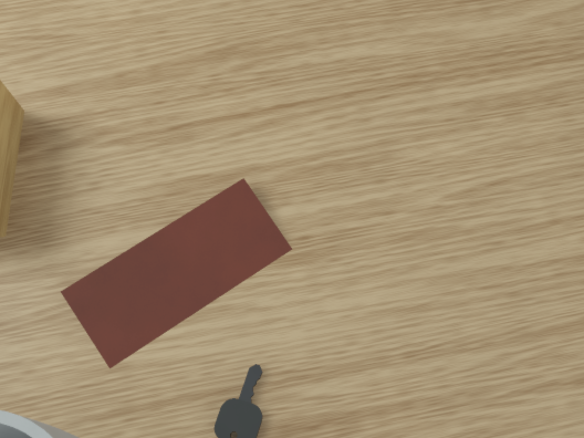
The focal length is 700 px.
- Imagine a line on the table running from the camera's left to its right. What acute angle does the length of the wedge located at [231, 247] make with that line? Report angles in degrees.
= 34
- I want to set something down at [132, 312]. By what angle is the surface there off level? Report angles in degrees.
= 11
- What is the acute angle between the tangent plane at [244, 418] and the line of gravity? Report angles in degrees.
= 90
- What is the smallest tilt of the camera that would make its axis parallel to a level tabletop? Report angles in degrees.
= 68
